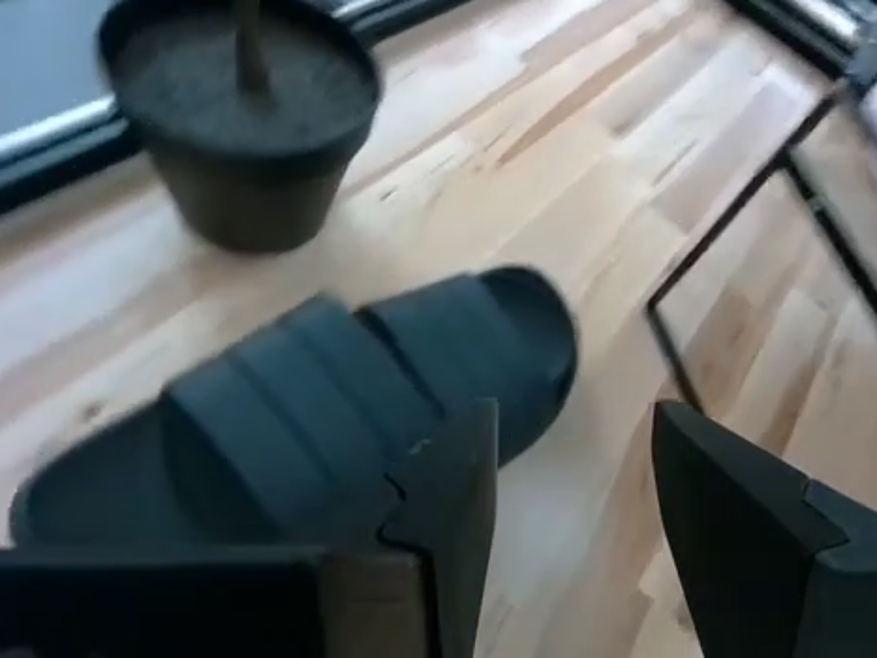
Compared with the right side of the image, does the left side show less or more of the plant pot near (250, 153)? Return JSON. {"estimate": "more"}
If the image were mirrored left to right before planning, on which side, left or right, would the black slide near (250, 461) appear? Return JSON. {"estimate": "right"}
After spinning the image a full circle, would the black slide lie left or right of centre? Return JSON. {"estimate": "left"}
